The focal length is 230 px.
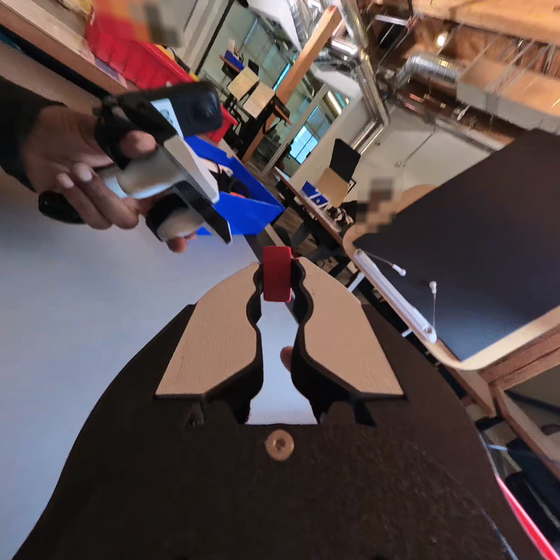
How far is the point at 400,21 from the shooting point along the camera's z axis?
2.983 m

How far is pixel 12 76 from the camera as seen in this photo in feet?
1.274

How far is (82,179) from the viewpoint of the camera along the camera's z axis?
184 millimetres

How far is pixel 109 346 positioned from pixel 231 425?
0.204 m

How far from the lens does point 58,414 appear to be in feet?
0.505

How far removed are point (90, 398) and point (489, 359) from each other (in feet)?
1.605

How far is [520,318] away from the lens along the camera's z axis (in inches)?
14.12

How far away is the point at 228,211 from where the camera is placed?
0.427 meters

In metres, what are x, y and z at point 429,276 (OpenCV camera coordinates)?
(0.272, -0.007, 0.427)

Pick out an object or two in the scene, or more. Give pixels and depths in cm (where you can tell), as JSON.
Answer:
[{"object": "blue bin", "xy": [245, 197]}, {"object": "black-topped table", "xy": [470, 257], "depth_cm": 41.9}]

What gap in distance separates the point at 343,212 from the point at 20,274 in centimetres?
249.2

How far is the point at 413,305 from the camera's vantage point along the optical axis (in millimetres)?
415

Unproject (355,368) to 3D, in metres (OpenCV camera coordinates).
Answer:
(0.022, 0.026, 0.069)

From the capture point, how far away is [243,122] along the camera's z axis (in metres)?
3.423

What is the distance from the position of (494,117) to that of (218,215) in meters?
4.558

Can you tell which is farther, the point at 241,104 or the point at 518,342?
the point at 241,104

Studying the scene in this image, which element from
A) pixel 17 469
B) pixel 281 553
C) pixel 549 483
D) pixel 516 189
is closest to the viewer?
pixel 281 553

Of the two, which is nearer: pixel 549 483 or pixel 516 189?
pixel 516 189
